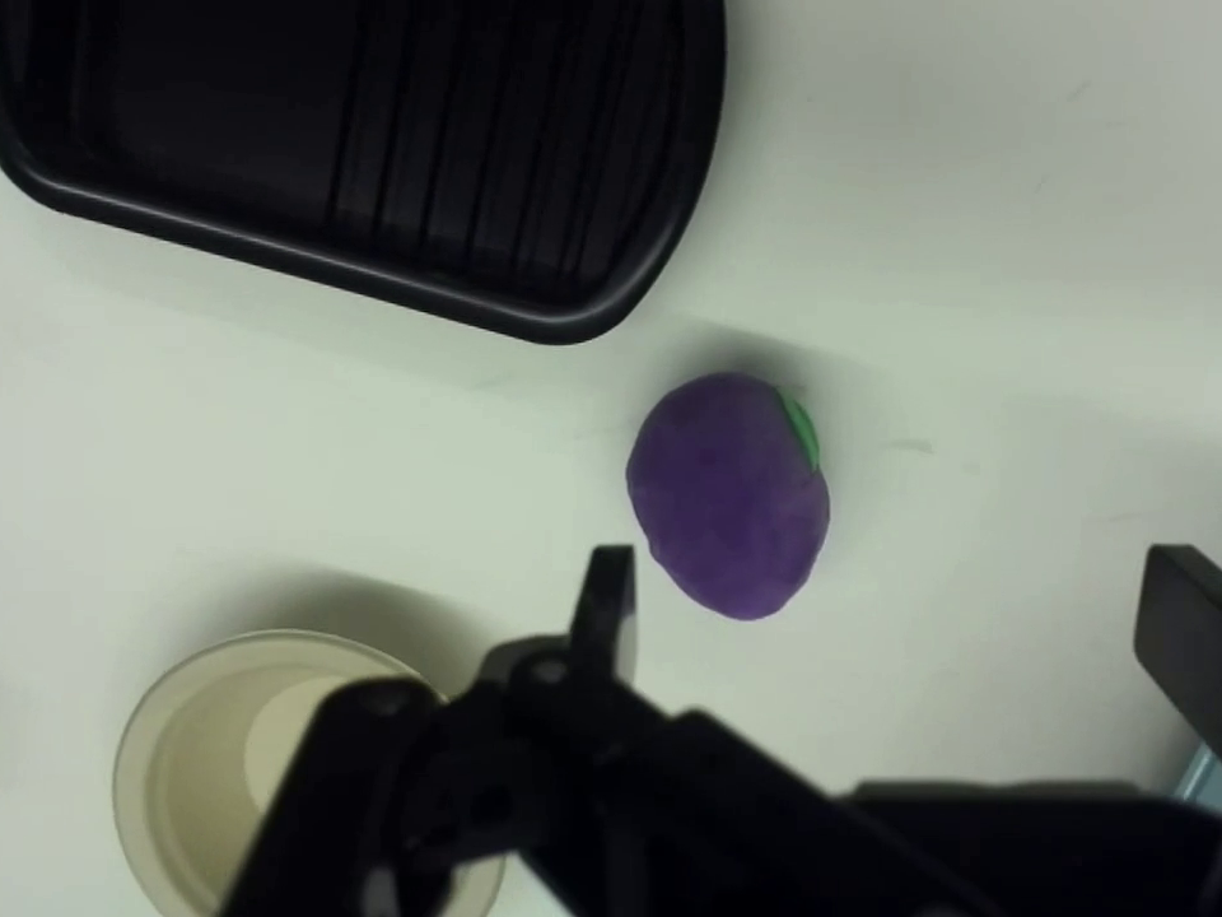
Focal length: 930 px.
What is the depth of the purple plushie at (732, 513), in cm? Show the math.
Physical size ~ 8.6 cm
Endpoints: (703, 376), (755, 619)
Size in the image = sqrt((755 - 703)**2 + (619 - 376)**2) = 249 px
Depth = focal length * physical size / size in the image = 930 * 8.6 / 249 = 32.1 cm
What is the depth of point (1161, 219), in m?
0.330
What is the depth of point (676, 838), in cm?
8.7
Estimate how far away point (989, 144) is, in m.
0.327
